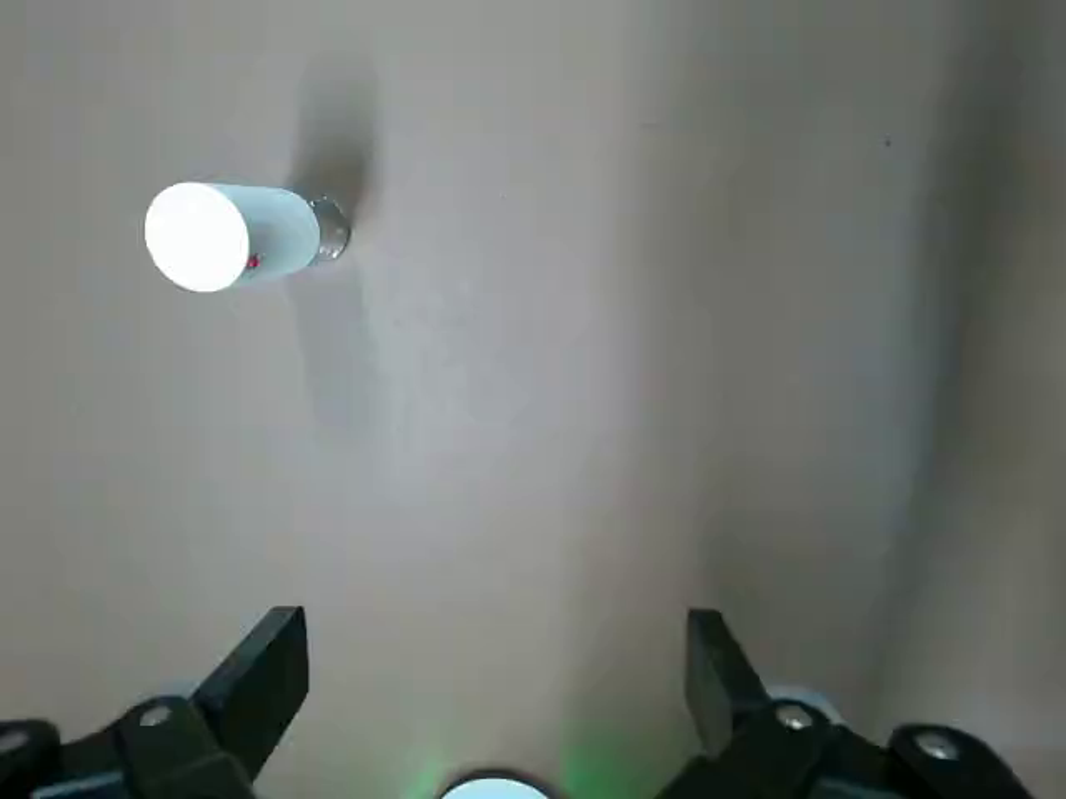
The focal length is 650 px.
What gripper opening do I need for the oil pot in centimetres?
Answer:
Close to 6 cm.
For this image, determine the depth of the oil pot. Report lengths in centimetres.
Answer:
Looks like 36 cm.
